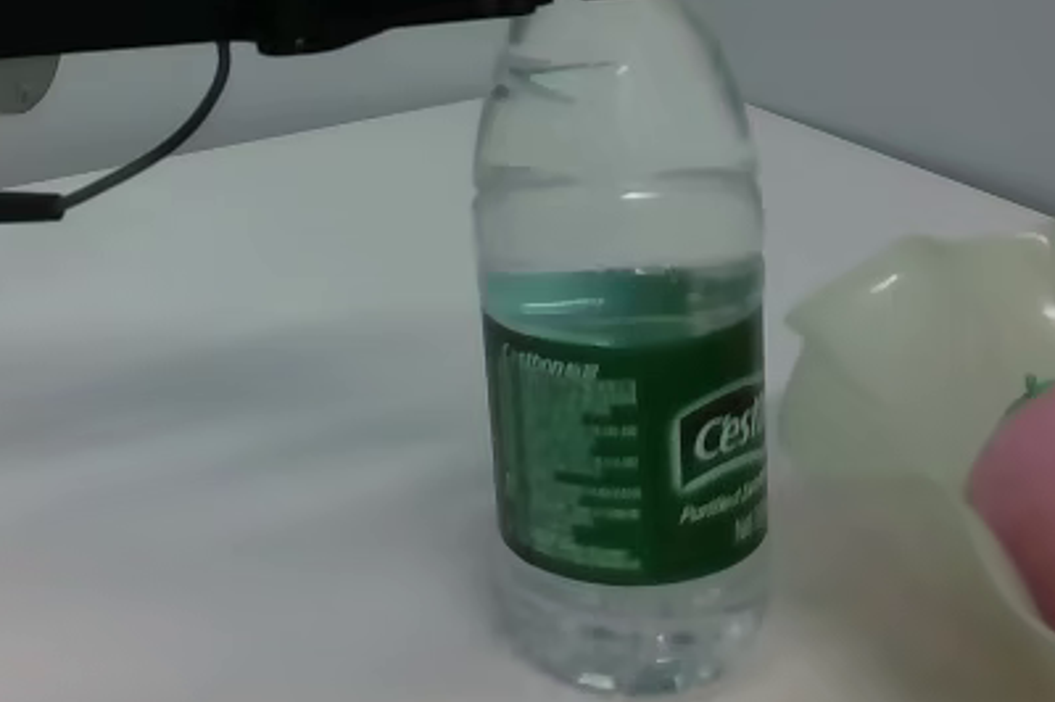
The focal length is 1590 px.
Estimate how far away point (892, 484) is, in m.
0.334
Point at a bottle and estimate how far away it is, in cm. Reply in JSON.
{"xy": [621, 212], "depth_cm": 30.7}
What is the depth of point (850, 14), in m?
0.674
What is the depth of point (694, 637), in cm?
33.4
